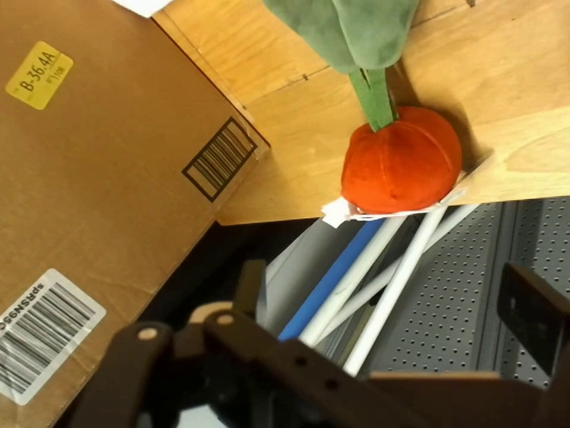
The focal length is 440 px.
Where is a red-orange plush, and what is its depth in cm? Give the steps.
Location: (401, 161)
Opposite edges: (344, 160), (461, 160)
Size in the image = 461 - 344 = 117 px
True size ≈ 7.9 cm
Distance from the camera = focal length × true size / size in the image = 440 × 7.9 / 117 = 29.7 cm
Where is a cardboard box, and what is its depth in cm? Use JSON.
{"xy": [98, 166], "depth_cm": 33.3}
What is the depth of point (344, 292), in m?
0.87
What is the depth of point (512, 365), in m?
0.85
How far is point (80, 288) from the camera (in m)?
0.32
